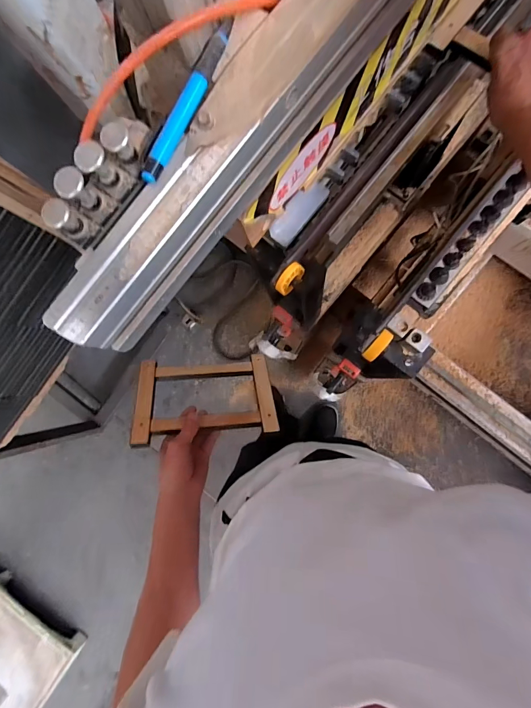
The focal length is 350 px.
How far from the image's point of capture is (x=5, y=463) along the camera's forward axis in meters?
1.805

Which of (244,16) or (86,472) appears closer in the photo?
(244,16)

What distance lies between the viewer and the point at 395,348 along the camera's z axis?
1.772 feet

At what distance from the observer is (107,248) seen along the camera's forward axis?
0.821ft

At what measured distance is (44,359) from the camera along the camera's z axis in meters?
0.826

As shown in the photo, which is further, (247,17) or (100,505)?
(100,505)

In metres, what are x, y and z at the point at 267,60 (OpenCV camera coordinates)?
(0.001, -0.204, 0.244)

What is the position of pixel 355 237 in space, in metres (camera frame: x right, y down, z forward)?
(0.242, -0.316, 0.952)

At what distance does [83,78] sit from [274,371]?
109.2 centimetres

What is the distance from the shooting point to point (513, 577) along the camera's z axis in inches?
7.19

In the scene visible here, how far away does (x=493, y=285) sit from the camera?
1449mm

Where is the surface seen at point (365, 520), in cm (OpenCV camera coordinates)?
(7.7, 12.8, 27.1)

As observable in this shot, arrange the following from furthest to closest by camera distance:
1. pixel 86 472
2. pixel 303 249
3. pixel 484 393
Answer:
pixel 86 472 → pixel 484 393 → pixel 303 249

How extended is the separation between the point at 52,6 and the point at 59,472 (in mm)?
1817

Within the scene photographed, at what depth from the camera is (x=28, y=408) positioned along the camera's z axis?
901 millimetres

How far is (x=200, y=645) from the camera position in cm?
22.9

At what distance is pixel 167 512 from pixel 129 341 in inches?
11.54

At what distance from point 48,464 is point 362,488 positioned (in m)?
1.910

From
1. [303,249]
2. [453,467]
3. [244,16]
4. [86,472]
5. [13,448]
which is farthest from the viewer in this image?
[86,472]

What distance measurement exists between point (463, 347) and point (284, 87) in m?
1.452

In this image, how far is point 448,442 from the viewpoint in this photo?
4.773 ft

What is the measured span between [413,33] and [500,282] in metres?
1.344

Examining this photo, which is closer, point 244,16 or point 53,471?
point 244,16
